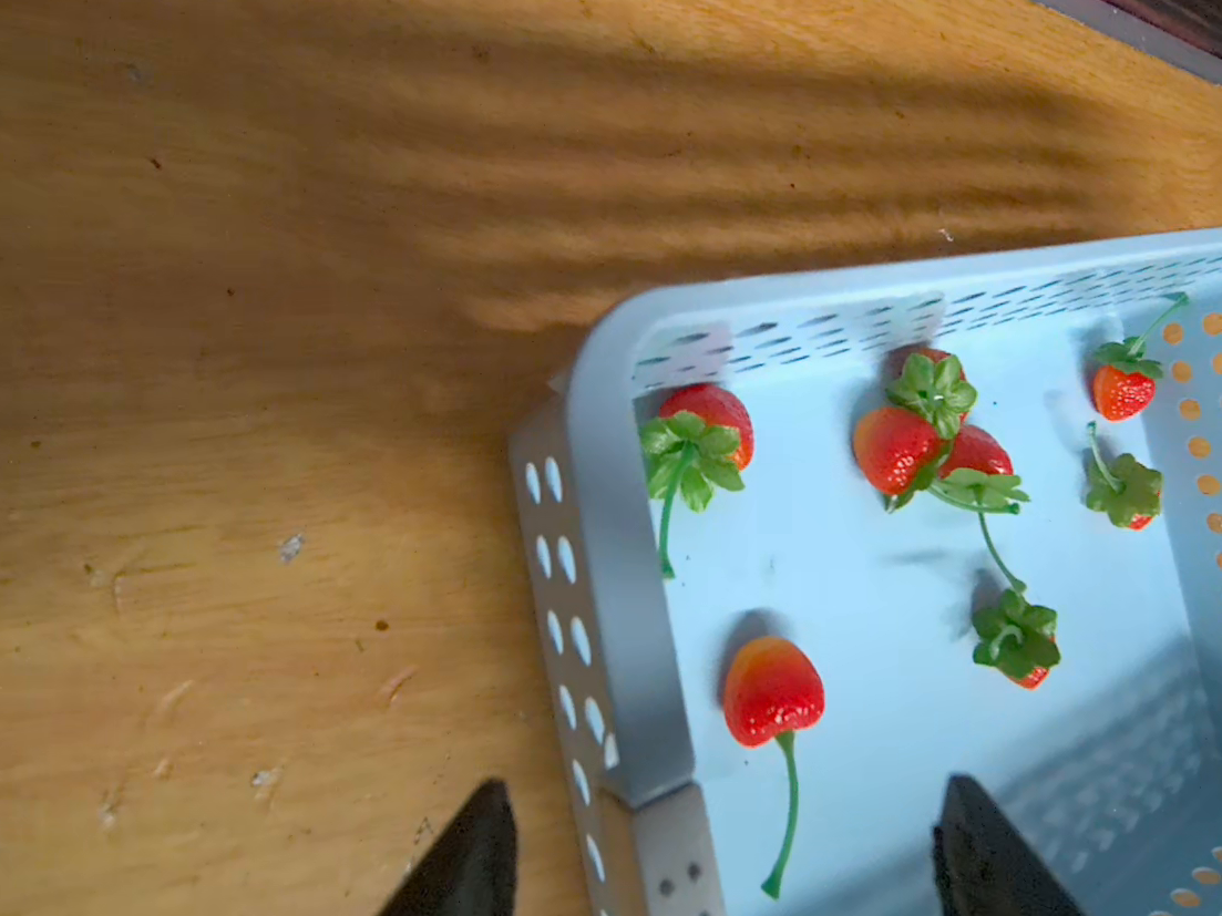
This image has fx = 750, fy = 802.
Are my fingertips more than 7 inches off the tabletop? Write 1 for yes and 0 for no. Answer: 0
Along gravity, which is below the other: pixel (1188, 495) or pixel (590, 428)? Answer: pixel (1188, 495)
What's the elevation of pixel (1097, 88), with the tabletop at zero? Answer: 0.0 inches
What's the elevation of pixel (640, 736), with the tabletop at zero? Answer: 3.4 inches
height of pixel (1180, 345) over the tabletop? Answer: 1.1 inches
